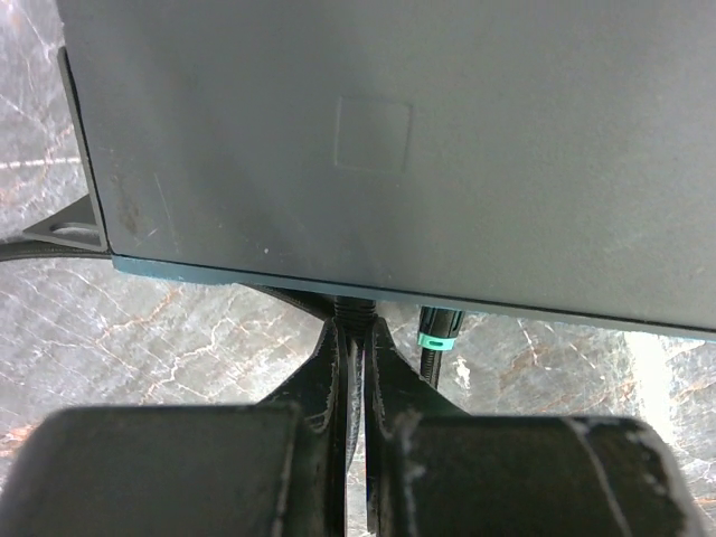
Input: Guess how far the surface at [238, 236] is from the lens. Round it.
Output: Roughly 9 cm from the viewpoint.
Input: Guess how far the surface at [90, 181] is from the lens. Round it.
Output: Roughly 9 cm from the viewpoint.
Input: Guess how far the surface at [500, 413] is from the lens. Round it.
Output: Roughly 17 cm from the viewpoint.
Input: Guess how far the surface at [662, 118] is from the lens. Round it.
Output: Roughly 8 cm from the viewpoint.
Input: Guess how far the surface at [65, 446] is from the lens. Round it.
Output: Roughly 3 cm from the viewpoint.
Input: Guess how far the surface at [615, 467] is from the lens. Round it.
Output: Roughly 3 cm from the viewpoint.
